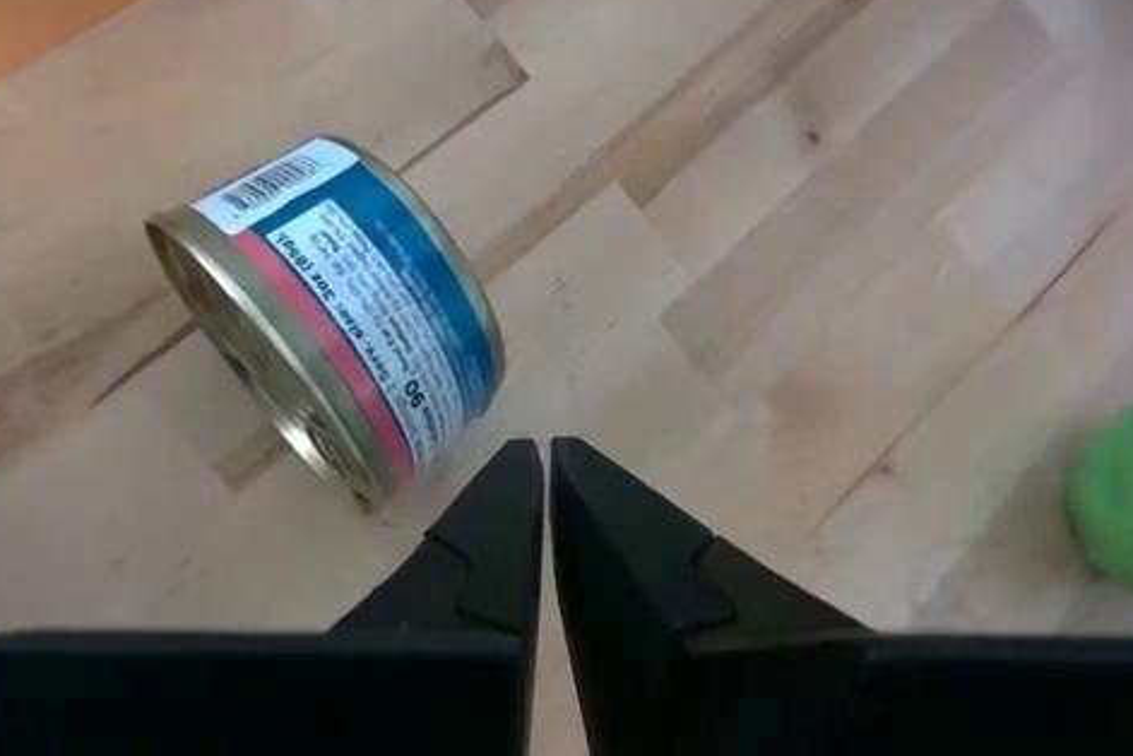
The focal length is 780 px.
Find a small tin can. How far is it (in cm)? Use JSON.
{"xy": [316, 266], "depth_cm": 15.1}
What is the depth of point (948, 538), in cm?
27.0
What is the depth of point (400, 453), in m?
0.164
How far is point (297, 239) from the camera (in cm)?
15.3
